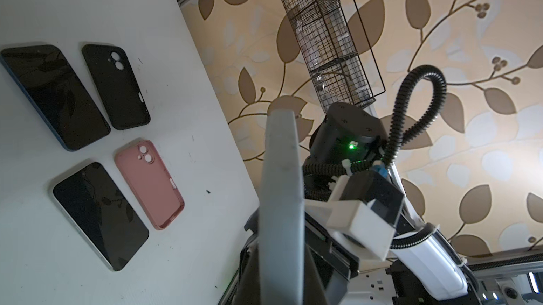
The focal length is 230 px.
Prompt: What's the minimum gripper opening that fits around the black case at (116, 86)? Round it. Use a full sentence.
Response: Edge to edge, the black case at (116, 86) spans 0.07m.

Prompt: Need to know how long the pink case at (147, 176) is before moving on. Round it. Use a full sentence.
Response: Lengthwise, the pink case at (147, 176) comes in at around 0.15m.

Prompt: Compare the blue-edged phone at (44, 76) with the pink case at (147, 176): which one is closer to the camera? Use a full sentence.
Response: From the camera's viewpoint, the closer of the blue-edged phone at (44, 76) and the pink case at (147, 176) is the blue-edged phone.

